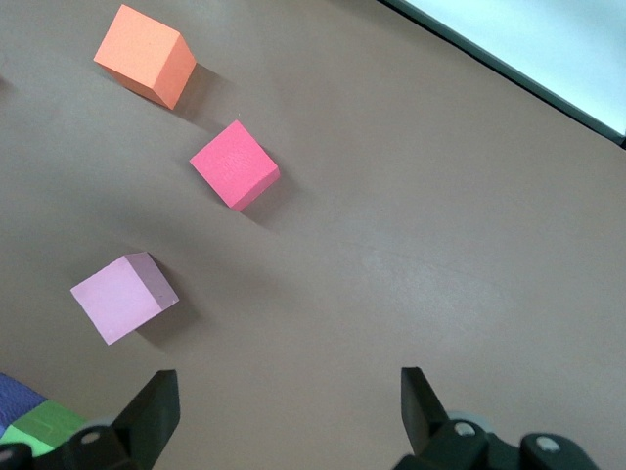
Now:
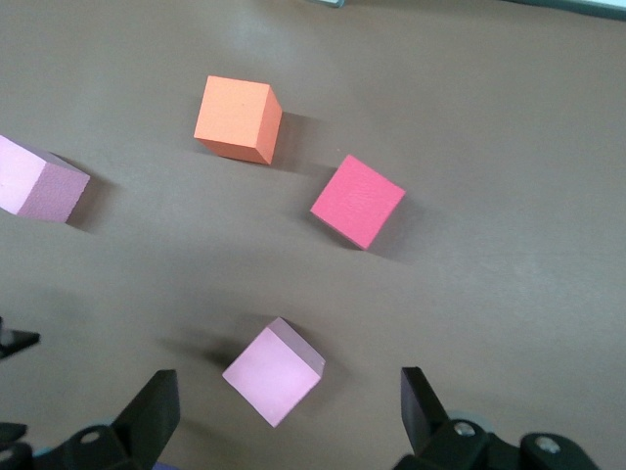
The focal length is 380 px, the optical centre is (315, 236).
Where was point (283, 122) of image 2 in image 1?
[194, 73]
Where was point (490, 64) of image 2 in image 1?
[392, 77]
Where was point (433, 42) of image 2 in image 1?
[349, 42]
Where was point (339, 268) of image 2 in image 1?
[212, 222]
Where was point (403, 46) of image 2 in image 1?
[322, 36]
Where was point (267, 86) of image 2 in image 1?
[177, 33]
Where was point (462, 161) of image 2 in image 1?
[344, 155]
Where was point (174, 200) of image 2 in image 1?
[68, 117]
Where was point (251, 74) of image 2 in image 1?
[175, 17]
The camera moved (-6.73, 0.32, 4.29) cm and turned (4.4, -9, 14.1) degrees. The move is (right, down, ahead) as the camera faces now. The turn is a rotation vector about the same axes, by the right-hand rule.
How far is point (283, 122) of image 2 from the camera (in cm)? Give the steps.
In image 1: (194, 73)
Lens distortion: small
With the camera's turn undone = (194, 73) rotated by (-4.4, 9, -14.1) degrees = (229, 137)
Disparity in x = 229 - 283 = -54 px
Pixels from centre = 229 - 315 = -86 px
Depth = (focal length * move right - pixels from centre * move ahead) / disparity = (380 * (-6.73) - (-86) * 4.29) / (-54) = (-2557.4 - (-368.94)) / (-54) = -2188.46 / (-54) = 40.5 cm
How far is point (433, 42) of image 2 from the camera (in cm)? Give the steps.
In image 1: (349, 42)
Lens distortion: small
With the camera's turn undone = (349, 42) rotated by (-4.4, 9, -14.1) degrees = (363, 65)
Disparity in x = 363 - 433 = -70 px
Pixels from centre = 363 - 315 = 48 px
Depth = (focal length * move right - pixels from centre * move ahead) / disparity = (380 * (-6.73) - 48 * 4.29) / (-70) = (-2557.4 - 205.92) / (-70) = -2763.32 / (-70) = 39.5 cm
